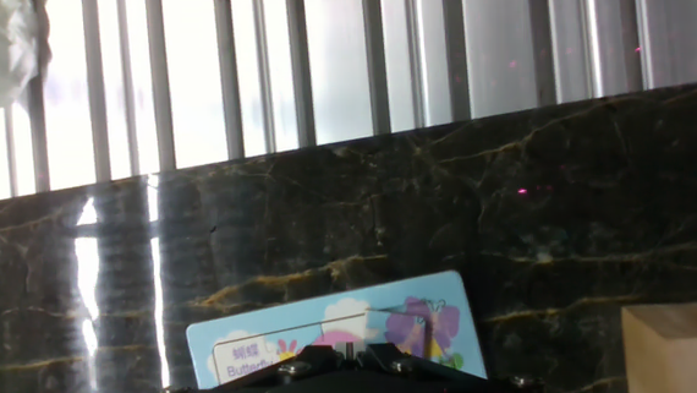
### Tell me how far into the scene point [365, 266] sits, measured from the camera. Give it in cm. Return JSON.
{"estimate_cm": 27.9}

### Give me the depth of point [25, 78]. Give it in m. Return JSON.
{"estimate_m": 0.318}

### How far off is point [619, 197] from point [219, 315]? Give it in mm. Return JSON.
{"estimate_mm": 208}

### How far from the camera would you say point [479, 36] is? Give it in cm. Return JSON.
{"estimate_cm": 26.8}

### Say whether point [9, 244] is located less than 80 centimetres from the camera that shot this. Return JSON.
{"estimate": true}

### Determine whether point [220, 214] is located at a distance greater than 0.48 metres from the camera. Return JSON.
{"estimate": false}

